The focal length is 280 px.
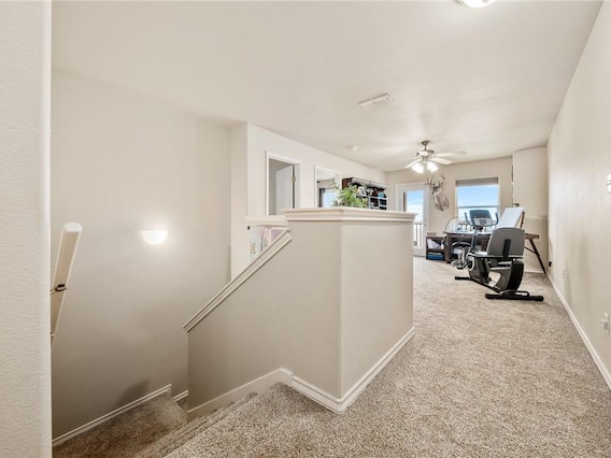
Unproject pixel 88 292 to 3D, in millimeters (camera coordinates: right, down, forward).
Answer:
(-2282, 674, 2973)

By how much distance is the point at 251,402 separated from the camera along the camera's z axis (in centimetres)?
157

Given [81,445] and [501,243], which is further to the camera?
[501,243]

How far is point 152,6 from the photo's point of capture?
1918 mm

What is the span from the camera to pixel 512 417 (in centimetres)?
142

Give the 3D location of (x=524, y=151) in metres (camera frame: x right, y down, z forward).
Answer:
(4.35, -1.55, 5.55)

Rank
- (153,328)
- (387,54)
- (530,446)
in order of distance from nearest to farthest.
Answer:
(530,446), (387,54), (153,328)

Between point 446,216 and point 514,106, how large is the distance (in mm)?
4137

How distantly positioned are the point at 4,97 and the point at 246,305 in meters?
1.68

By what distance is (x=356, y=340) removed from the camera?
1639 millimetres

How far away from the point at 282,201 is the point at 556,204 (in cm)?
417

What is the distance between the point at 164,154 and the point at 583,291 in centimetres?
448

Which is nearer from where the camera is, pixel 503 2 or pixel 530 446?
pixel 530 446

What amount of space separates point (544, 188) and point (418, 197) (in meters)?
2.82

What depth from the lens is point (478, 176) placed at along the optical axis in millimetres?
6776

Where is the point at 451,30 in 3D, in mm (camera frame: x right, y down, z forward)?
(1094, -1489, 2097)

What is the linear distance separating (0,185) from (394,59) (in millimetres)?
2739

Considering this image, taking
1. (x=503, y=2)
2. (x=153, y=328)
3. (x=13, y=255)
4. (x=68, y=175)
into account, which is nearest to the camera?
(x=13, y=255)

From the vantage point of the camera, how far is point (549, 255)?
4.80 meters

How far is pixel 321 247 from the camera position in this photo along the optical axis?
61.6 inches

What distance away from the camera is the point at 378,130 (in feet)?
14.4

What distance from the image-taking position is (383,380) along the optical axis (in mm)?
1775

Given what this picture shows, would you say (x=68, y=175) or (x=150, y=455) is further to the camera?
(x=68, y=175)
